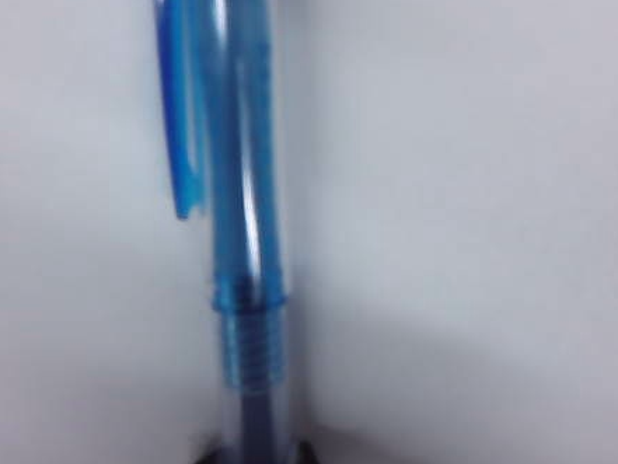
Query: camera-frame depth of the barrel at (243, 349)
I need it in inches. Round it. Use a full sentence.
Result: The distance from the camera to the barrel at (243, 349) is 3in.
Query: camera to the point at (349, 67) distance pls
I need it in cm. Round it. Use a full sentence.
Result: The camera is separated from the point at (349, 67) by 8cm.
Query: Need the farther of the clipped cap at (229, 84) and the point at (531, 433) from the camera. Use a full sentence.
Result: Depth comparison of the clipped cap at (229, 84) and the point at (531, 433): the farther is the point at (531, 433).
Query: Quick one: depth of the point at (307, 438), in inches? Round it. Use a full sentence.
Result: Seen from the camera, the point at (307, 438) lies at a depth of 4in.
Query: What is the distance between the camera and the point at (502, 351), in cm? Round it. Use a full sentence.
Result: The distance from the camera to the point at (502, 351) is 9cm.
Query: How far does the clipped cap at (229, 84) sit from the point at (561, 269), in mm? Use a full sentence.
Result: A string stretched from the point at (561, 269) to the clipped cap at (229, 84) would measure 52mm.
